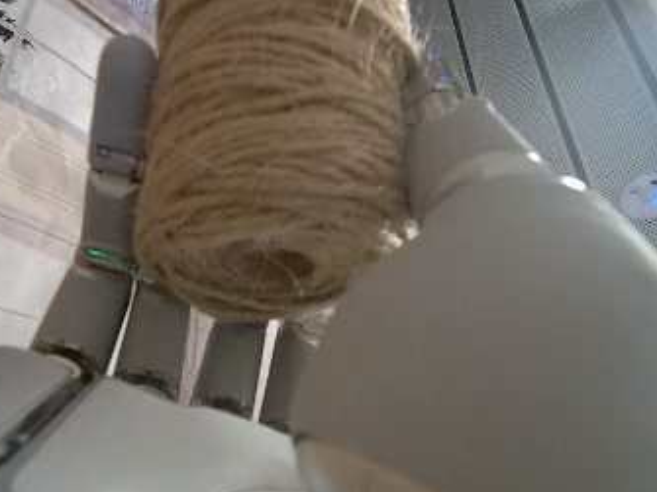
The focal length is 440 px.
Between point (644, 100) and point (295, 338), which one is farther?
point (644, 100)

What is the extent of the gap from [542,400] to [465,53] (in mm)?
1881

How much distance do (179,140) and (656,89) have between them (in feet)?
5.009

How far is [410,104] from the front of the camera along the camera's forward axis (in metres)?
0.105

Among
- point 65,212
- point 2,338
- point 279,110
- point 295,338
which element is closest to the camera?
point 279,110

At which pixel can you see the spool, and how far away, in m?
[283, 114], 0.090 m

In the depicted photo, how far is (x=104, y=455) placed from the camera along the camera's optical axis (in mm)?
59

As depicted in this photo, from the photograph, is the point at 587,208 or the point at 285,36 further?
the point at 285,36

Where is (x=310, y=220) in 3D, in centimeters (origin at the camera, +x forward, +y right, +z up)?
(8.8, -0.4, 0.4)

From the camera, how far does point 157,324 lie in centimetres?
10.8

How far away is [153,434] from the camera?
66 millimetres

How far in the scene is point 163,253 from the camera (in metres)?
0.092

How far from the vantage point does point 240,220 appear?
0.086 m

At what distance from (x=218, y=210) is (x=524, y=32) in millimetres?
1789

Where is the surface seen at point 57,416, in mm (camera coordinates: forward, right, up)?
(63, -44, -26)

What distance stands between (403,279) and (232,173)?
4.2cm

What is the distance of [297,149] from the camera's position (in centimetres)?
8.8

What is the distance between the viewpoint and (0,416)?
0.183ft
